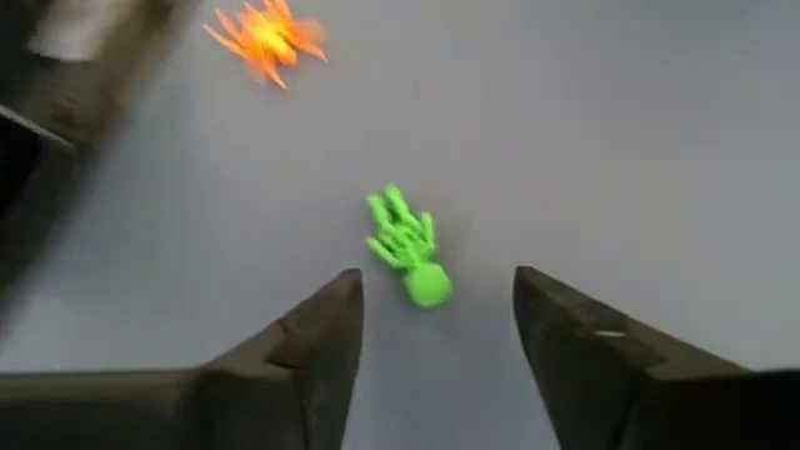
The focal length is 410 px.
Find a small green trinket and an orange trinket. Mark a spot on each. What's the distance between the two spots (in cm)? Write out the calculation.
Small green trinket: at (406, 245), depth ≈ 12.0 cm
Orange trinket: at (269, 34), depth ≈ 13.8 cm
Offset across the image ≈ 8.5 cm
Depth offset = 13.8 - 12.0 = 1.8 cm
Straight-line distance = √(offset across the image² + depth offset²) = √(8.5² + 1.8²) = 8.7 cm
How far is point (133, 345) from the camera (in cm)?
11.8
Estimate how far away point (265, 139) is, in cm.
13.3
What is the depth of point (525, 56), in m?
0.144
